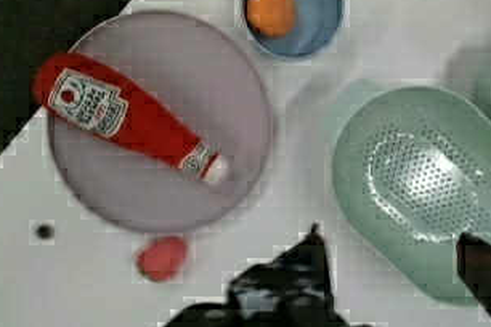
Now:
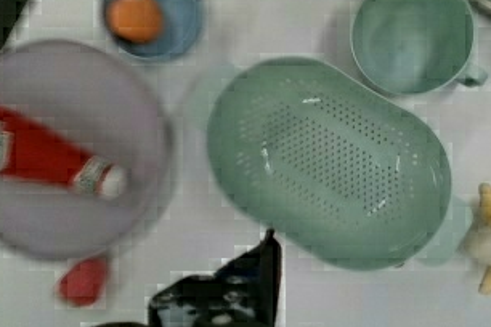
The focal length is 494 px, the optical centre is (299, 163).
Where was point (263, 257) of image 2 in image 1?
on the gripper
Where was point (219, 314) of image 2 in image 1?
on the gripper
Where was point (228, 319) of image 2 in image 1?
on the gripper
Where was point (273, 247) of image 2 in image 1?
on the gripper
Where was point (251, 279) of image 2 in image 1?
on the gripper
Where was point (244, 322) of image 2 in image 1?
on the gripper
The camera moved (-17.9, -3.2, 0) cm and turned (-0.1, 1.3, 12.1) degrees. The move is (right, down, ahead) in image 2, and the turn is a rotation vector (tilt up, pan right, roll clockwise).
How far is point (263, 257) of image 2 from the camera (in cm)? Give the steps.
Match in image 1: it moves with the camera, so can't triangulate
Estimated depth ≈ 13.7 cm
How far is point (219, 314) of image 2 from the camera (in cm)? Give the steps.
Match in image 1: it moves with the camera, so can't triangulate
Estimated depth ≈ 10.3 cm
